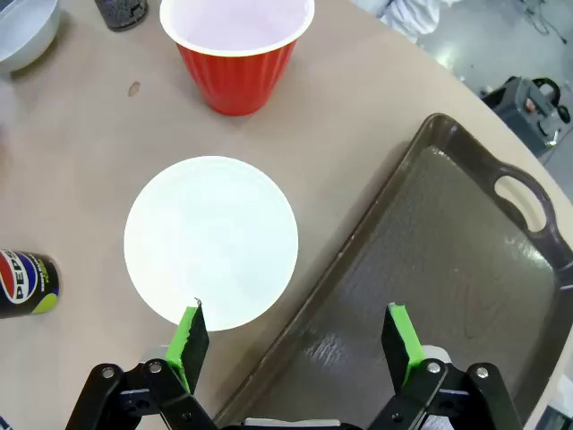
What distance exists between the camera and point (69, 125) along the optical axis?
24.9 centimetres

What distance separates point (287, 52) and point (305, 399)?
25.2 centimetres

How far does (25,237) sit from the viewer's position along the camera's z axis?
0.743ft

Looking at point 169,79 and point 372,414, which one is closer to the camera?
point 372,414

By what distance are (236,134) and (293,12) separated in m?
0.117

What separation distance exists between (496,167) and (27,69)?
51.3 centimetres

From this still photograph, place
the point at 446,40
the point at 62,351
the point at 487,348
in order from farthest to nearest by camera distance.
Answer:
1. the point at 446,40
2. the point at 487,348
3. the point at 62,351

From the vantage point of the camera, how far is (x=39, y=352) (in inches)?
8.32

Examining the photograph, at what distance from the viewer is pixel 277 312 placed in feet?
0.804

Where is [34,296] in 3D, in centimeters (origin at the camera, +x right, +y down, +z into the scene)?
(-18.7, 5.5, 18.4)

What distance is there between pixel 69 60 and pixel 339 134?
0.966 feet

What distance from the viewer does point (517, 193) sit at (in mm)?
285

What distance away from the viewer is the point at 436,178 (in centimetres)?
27.9

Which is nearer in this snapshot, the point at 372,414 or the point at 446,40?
the point at 372,414

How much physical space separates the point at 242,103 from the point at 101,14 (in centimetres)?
19.7

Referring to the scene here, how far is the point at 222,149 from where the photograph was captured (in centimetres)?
26.2

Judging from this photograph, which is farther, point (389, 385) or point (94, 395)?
point (389, 385)

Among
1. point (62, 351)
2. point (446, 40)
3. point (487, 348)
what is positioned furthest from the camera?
point (446, 40)

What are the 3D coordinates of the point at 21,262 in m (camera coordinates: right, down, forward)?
(-0.192, 0.030, 0.177)

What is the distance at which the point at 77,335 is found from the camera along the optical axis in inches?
8.68

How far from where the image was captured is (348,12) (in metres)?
0.306

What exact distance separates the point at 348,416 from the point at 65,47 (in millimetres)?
461

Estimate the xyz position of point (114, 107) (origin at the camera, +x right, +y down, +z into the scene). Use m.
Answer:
(-0.159, -0.105, 0.257)
